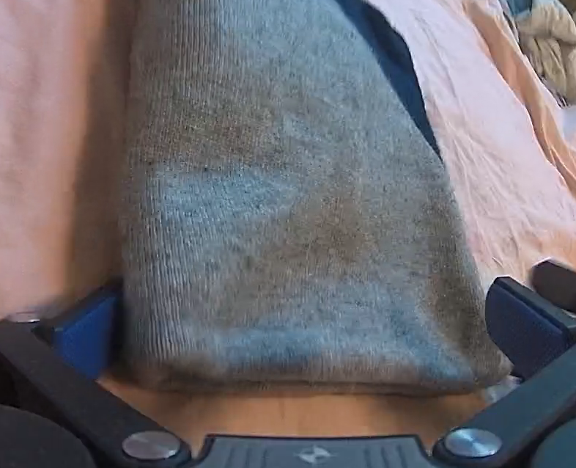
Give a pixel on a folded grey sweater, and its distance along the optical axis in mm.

x=278, y=177, 190 millimeters

